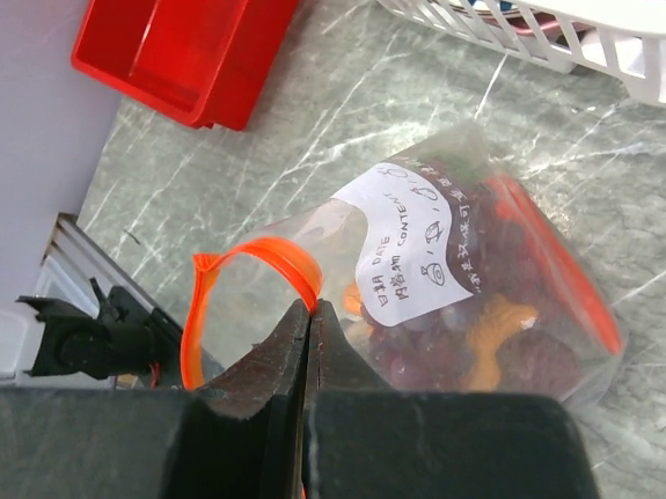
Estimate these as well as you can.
Which sits further from the lens, the spot at (456, 111) or the spot at (110, 108)? Tell me briefly.
=> The spot at (110, 108), by depth.
Note to self: check how much farther the spot at (156, 301) is from the camera than the spot at (299, 137). Report lengths in inches. Answer in a sentence.
=> The spot at (156, 301) sits 3.7 inches further back.
camera to the spot at (562, 82) distance pls
Report lengths in inches. Tell me briefly.
=> Somewhere near 13.5 inches.
The spot at (285, 374) — depth in inches? Tell me briefly.
=> Close to 3.3 inches.
How far into the scene is the spot at (58, 163), counting from the camera in inches? Answer in a sentence.
=> It's roughly 26.5 inches from the lens.
How much is the distance from the spot at (110, 108) to the spot at (456, 111) in inches? Answer in a sentence.
=> The distance is about 21.7 inches.
